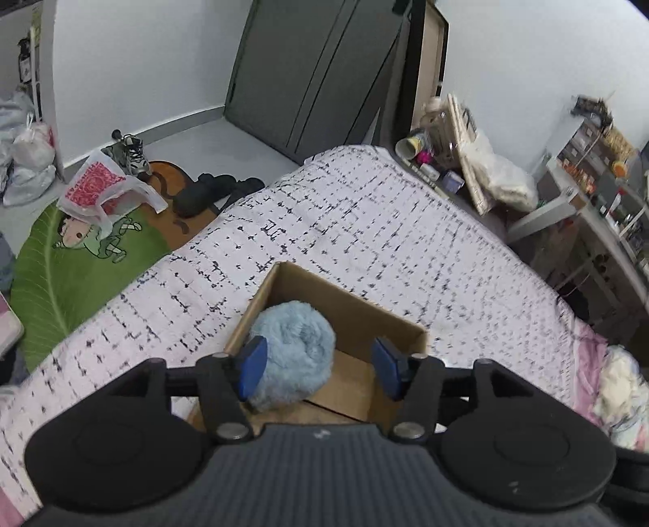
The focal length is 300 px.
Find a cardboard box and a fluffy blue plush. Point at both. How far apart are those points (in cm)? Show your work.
Cardboard box: at (352, 396), depth ≈ 29.6 cm
Fluffy blue plush: at (300, 337), depth ≈ 25.4 cm
Difference across the image ≈ 9.0 cm
Depth difference = 29.6 − 25.4 = 4.2 cm
Straight-line distance = √(difference across the image² + depth difference²) = √(9.0² + 4.2²) = 9.9 cm
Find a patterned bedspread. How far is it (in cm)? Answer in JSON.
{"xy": [348, 216], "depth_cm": 47.4}
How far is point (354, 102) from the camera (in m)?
1.088
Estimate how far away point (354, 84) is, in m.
1.040
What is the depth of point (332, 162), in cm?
55.9
